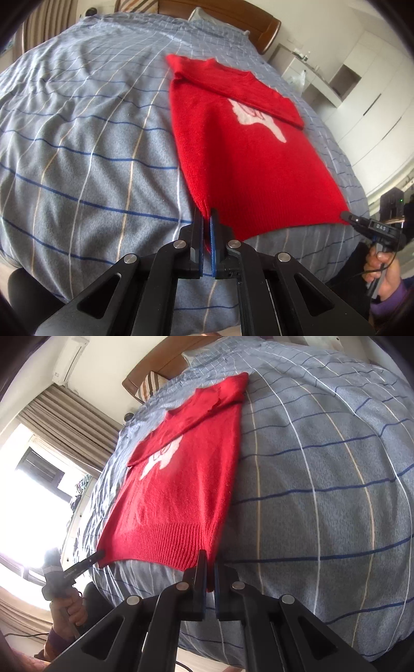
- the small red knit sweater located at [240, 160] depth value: 0.193 m
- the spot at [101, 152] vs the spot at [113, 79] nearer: The spot at [101, 152]
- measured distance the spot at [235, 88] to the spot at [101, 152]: 0.312 m
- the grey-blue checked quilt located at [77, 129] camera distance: 0.138 m
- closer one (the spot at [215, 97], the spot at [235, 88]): The spot at [215, 97]
